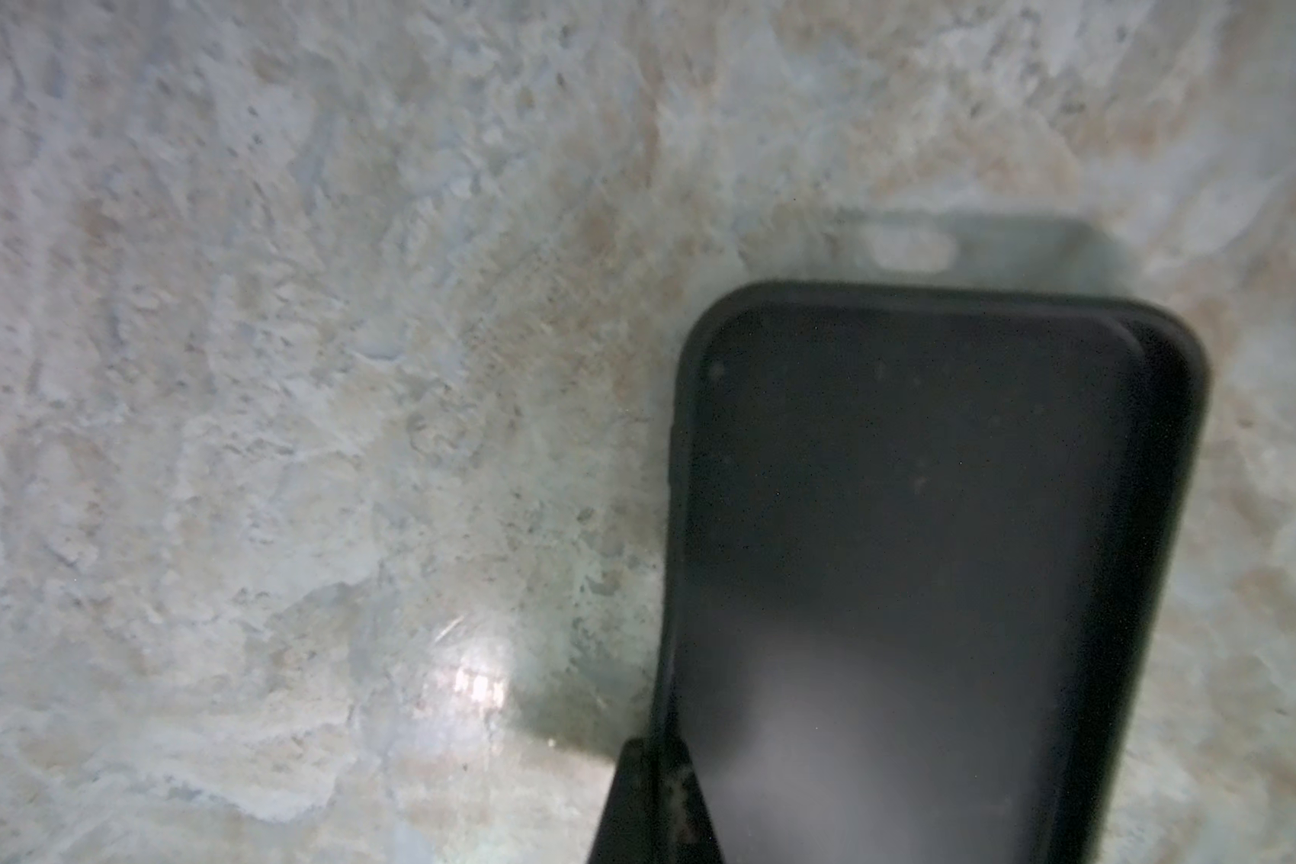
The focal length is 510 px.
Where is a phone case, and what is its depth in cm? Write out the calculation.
Location: (921, 593)
Opposite edges: (666, 571), (1141, 665)
Size in the image = sqrt((1141 - 666)**2 + (665 - 571)**2) = 484 px
True size ~ 9.0 cm
Distance = focal length * true size / size in the image = 510 * 9.0 / 484 = 9.5 cm
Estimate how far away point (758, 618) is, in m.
0.092
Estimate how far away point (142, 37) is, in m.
0.070
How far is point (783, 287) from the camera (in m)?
0.079
